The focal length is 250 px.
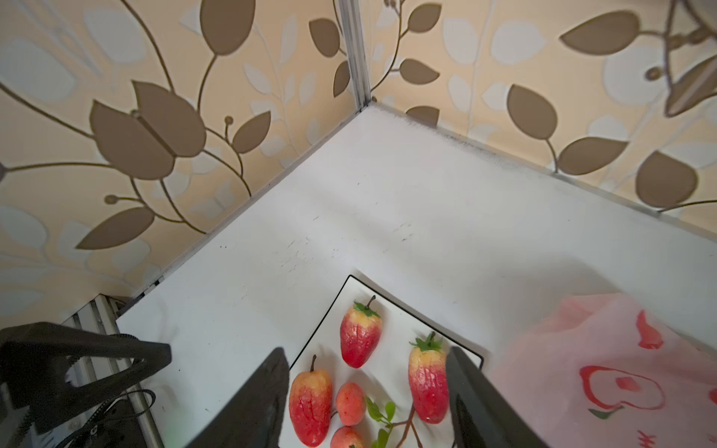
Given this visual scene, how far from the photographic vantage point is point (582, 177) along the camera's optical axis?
0.479 meters

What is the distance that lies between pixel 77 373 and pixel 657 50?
36.94 inches

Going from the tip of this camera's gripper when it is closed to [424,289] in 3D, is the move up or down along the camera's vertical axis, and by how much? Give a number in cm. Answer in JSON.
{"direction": "down", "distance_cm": 5.6}

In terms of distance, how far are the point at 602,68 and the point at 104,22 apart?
69.5 cm

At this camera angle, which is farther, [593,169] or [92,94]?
[593,169]

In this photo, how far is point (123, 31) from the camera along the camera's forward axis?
1.143 ft

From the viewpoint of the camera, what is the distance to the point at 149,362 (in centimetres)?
18.5

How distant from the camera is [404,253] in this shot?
43.8 centimetres

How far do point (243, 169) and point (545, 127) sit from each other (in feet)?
2.067

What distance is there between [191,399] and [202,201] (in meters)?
0.346

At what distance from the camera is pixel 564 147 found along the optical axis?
46.9 cm

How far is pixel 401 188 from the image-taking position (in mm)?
519

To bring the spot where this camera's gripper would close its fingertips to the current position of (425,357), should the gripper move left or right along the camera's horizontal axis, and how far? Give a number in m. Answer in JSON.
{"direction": "right", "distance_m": 0.071}

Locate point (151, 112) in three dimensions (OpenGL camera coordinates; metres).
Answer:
(-0.353, 0.161, -0.410)

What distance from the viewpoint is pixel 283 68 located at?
0.542 meters

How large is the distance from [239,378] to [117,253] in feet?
1.098

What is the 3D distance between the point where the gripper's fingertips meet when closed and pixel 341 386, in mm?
293

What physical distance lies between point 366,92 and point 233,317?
2.031 feet

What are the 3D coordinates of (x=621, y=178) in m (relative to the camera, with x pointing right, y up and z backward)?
(0.444, 0.064, -0.438)

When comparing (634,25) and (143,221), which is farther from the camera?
(143,221)

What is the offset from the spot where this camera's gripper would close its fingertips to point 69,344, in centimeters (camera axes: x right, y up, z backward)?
(-19.0, -2.6, -6.7)

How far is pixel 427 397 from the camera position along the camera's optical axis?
285 mm

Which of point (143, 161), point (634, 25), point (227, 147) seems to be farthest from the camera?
point (227, 147)

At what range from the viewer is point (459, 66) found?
0.504m

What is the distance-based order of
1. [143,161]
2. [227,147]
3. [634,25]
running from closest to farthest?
[634,25] → [143,161] → [227,147]

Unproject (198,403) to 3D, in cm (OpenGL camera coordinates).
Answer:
(-24.0, -24.7, -35.6)

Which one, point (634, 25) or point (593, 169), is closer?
point (634, 25)
